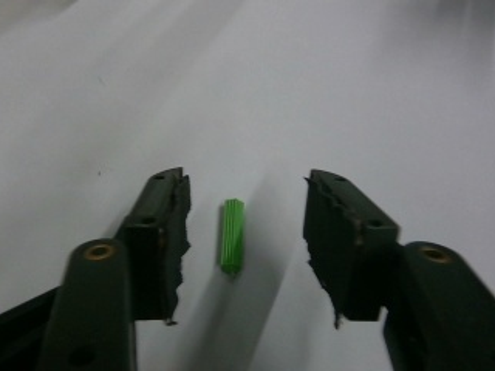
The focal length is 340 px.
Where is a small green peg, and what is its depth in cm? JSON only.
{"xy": [232, 235], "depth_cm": 11.5}
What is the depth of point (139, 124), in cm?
13.5
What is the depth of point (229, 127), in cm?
14.2
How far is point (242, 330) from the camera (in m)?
0.107
